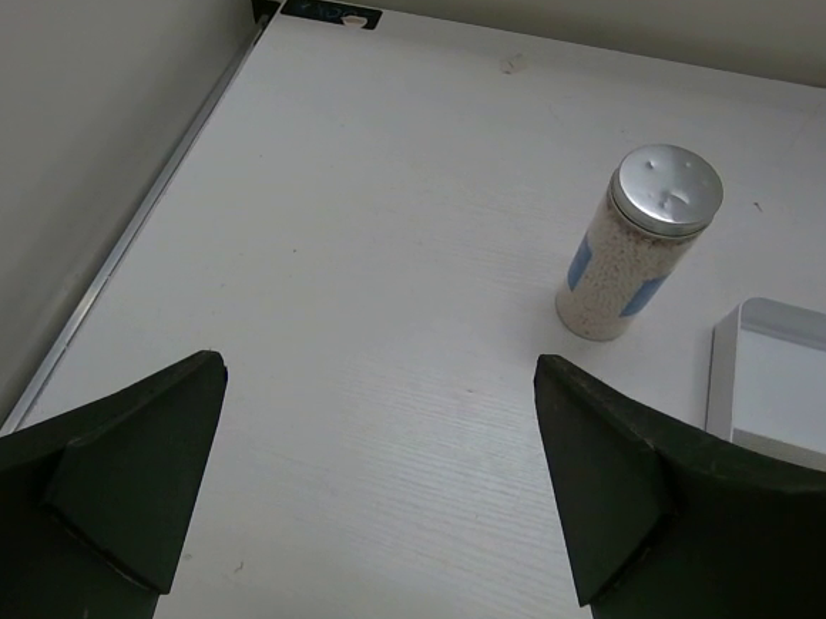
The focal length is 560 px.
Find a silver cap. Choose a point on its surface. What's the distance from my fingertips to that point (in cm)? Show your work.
Where the fingertips would meet: at (376, 365), depth: about 14.9 cm
Silver cap: at (668, 191), depth: about 30.4 cm
Forward = object depth - fingertip depth = 30.4 - 14.9 = 15.5 cm
Right of the fingertips: about 15.4 cm
Down from the fingertips: about -7.8 cm
Straight-line distance = sqrt(forward^2 + right^2 + down^2) = sqrt(15.5^2 + 15.4^2 + (-7.8)^2) = 23.2 cm
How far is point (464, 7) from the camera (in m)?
0.594
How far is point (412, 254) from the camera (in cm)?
46.0
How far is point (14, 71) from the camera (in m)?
0.380
